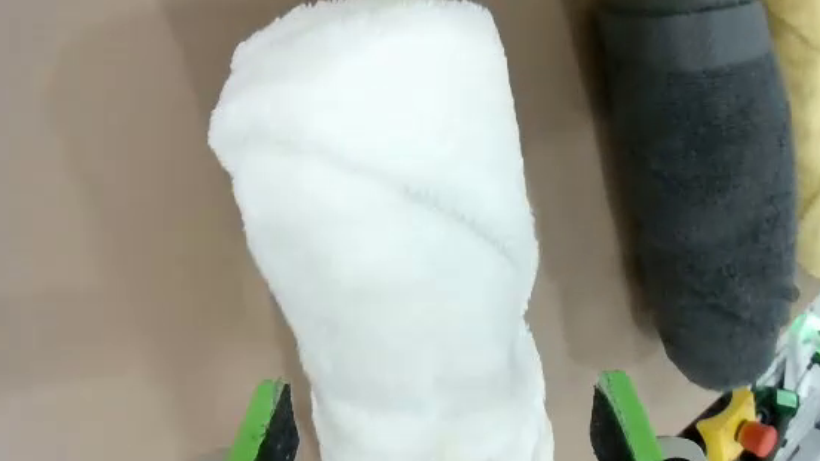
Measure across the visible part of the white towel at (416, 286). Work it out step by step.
Real span ≈ 7.0 cm
Edges: (283, 308), (536, 267)
Apparent span = √((536 - 283)² + (308 - 267)²) = 256 px
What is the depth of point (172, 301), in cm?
17.3
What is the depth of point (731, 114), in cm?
18.7
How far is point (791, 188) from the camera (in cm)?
20.4
